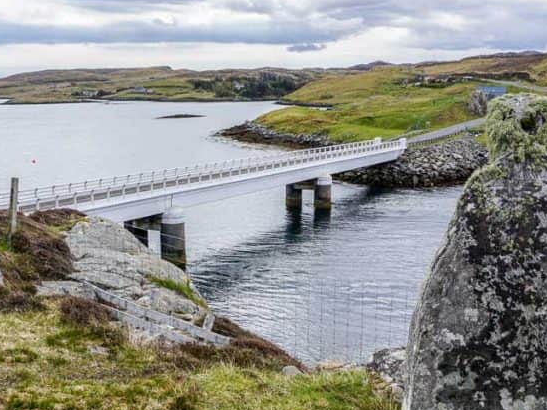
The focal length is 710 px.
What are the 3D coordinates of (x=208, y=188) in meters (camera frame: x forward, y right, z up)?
(52.10, -4.76, 1.18)

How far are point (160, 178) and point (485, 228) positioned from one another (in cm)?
4316

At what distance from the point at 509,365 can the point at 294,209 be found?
58.9 meters

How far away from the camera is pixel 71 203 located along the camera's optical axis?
40.2 m

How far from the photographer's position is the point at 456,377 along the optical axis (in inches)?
301

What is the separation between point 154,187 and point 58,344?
33216 mm

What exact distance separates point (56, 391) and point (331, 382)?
4260mm

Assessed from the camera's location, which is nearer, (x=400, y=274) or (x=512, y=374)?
(x=512, y=374)

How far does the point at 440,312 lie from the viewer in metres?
7.69

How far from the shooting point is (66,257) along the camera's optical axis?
2529 centimetres

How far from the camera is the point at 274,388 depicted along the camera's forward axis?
37.3 ft

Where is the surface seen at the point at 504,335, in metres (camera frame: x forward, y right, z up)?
(7.56, 2.45, -1.39)

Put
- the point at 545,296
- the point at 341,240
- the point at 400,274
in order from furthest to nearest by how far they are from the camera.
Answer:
the point at 341,240 > the point at 400,274 > the point at 545,296

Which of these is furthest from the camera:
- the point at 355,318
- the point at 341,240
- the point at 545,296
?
the point at 341,240

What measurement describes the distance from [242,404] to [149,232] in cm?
4055

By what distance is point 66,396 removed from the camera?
33.7 feet

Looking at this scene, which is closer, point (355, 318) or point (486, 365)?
point (486, 365)

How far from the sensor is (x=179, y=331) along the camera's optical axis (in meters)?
18.6

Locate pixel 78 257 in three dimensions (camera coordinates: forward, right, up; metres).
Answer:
(26.32, -7.25, -1.96)

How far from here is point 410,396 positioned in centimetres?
801

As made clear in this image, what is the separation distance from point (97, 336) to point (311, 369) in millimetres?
5038

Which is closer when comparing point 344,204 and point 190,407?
point 190,407

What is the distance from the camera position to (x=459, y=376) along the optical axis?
7635 mm
